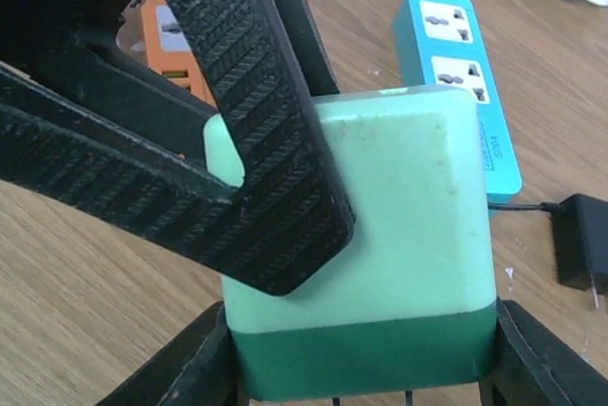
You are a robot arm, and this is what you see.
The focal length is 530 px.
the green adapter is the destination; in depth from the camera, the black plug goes closer
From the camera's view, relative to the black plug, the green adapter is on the left.
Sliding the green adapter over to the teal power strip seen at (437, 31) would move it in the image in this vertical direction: up.
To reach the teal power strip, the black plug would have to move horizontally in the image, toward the left.
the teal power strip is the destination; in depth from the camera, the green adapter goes farther
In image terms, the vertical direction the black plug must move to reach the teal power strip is up.
